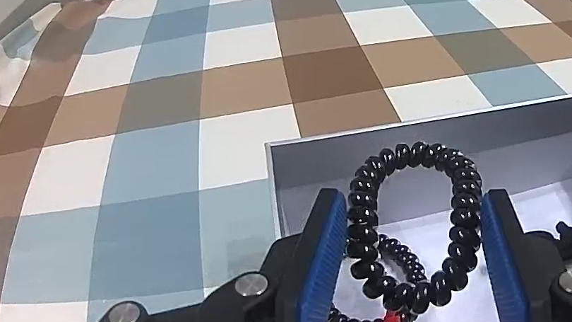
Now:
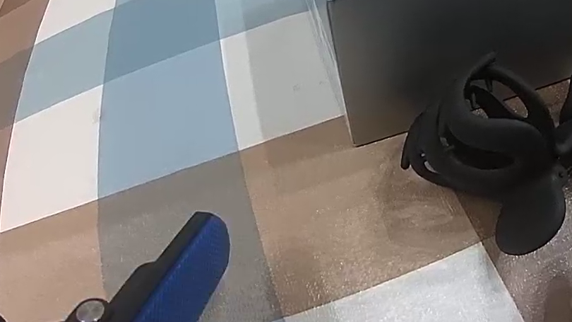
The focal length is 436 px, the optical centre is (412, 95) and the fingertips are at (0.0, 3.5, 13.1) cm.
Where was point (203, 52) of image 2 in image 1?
[185, 299]
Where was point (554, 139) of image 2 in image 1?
out of view
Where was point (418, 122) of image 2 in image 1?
out of view
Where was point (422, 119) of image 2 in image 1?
out of view
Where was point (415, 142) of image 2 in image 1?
out of view
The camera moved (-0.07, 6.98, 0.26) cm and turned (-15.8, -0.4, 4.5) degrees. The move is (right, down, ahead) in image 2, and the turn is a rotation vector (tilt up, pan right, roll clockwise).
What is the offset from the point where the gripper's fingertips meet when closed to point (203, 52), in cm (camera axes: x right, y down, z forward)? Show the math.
In image 1: (185, 299)
Lens distortion: too large to triangulate
Depth ≈ 17.8 cm
Right of the camera ≈ -9.4 cm
Down from the camera ≈ -1.9 cm
From the fingertips = (right, down, depth) − fingertips = (-9.4, -1.9, 17.8) − (0.0, 3.5, 13.1) = (-9.4, -5.4, 4.7) cm
Would closing now pinch that exact spot? no
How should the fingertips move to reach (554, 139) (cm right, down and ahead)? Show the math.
In image 1: out of view, so can't triangulate
Depth ≈ 11.4 cm
Right of the camera ≈ 3.9 cm
Down from the camera ≈ 1.2 cm
From the fingertips = (right, down, depth) − fingertips = (3.9, 1.2, 11.4) − (0.0, 3.5, 13.1) = (3.9, -2.3, -1.7) cm
Would closing now pinch that exact spot? no
